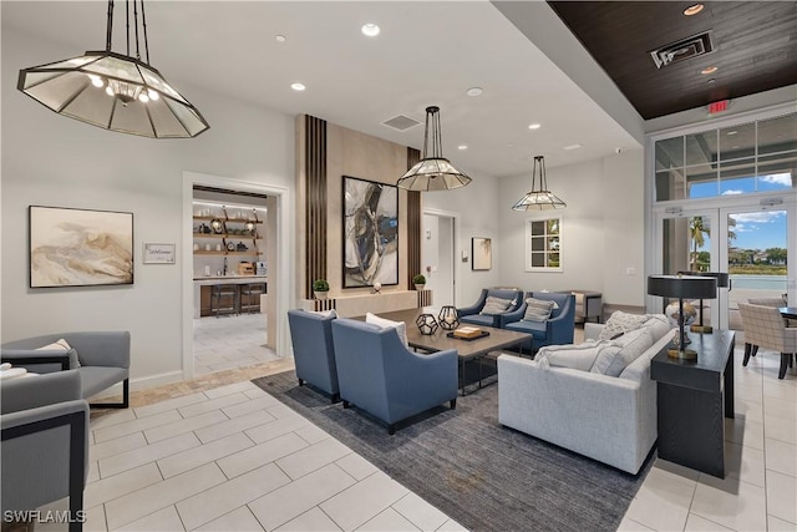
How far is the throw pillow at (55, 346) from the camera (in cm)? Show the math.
Edges: (38, 347), (79, 367)
Actual size: about 36.7 cm
Size in the image = sqrt((79 - 38)^2 + (367 - 347)^2) = 46 px
Focal length: about 360 px
Distance = focal length * actual size / size in the image = 360 * 36.7 / 46 = 287.2 cm
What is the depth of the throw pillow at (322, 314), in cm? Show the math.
Edges: (311, 315), (337, 313)
Actual size: about 25.9 cm
Size in the image = sqrt((337 - 311)^2 + (315 - 313)^2) = 26 px
Distance = focal length * actual size / size in the image = 360 * 25.9 / 26 = 358.6 cm
